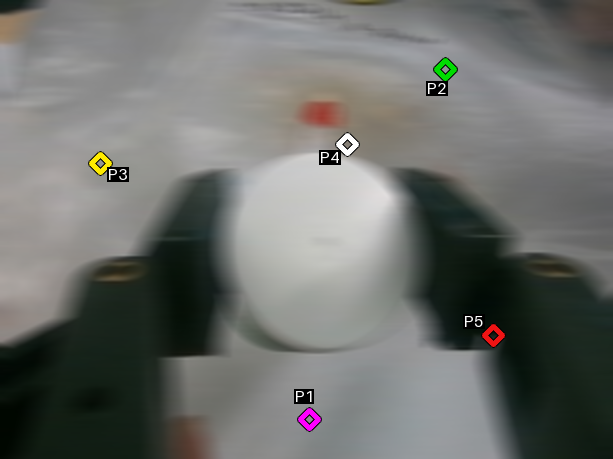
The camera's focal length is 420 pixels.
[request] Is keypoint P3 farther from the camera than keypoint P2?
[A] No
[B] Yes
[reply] [A] No
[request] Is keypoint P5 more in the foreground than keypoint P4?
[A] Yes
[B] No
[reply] [A] Yes
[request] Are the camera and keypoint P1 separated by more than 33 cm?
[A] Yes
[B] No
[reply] [B] No
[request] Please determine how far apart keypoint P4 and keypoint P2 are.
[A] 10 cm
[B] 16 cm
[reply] [B] 16 cm
